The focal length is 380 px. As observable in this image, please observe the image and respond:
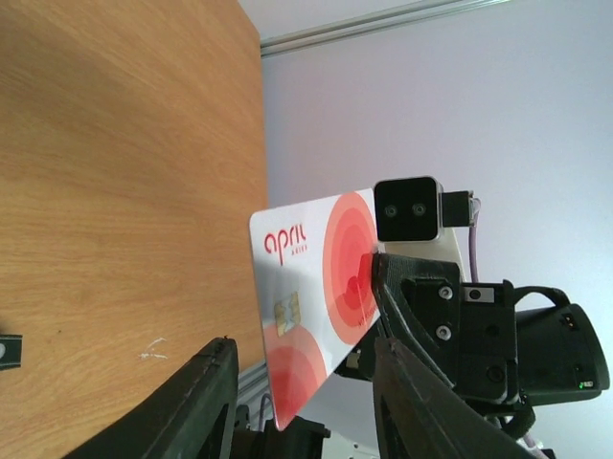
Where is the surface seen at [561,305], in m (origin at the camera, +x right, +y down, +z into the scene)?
(0.177, 0.054, 0.255)

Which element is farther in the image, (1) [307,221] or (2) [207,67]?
(2) [207,67]

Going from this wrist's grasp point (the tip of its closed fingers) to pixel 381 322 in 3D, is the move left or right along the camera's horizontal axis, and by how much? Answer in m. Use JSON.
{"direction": "right", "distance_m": 0.033}

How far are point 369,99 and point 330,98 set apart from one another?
8.5 centimetres

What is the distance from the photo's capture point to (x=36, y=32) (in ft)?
1.03

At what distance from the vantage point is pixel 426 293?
197mm

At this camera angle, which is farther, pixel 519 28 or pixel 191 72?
pixel 519 28

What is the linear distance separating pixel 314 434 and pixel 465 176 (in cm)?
54.8

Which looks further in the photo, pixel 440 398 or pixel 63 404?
pixel 63 404

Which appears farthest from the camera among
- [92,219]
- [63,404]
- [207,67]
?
[207,67]

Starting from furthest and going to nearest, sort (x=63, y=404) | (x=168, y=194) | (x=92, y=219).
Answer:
1. (x=168, y=194)
2. (x=92, y=219)
3. (x=63, y=404)

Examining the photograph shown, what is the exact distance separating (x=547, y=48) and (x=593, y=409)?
675 millimetres

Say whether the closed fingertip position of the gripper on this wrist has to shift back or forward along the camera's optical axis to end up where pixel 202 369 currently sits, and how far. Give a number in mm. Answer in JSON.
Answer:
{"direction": "back", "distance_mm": 24}

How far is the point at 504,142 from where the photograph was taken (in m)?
0.72

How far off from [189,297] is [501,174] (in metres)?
0.61

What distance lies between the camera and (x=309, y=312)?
10.4 centimetres

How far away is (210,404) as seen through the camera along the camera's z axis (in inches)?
2.42

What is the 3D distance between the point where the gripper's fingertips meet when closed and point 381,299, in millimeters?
61

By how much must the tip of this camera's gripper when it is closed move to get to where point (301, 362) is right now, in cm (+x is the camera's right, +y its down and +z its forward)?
(-0.1, 0.2, 0.4)

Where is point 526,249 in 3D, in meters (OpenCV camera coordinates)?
(0.417, 0.042, 0.696)

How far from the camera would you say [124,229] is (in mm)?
388

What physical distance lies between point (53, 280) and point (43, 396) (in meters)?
0.09

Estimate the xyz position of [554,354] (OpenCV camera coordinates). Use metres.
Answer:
(0.160, 0.082, 0.237)

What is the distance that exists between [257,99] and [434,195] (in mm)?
641

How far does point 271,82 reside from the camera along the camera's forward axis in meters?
0.88

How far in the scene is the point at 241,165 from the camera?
685mm

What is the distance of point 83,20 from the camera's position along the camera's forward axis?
0.36 meters
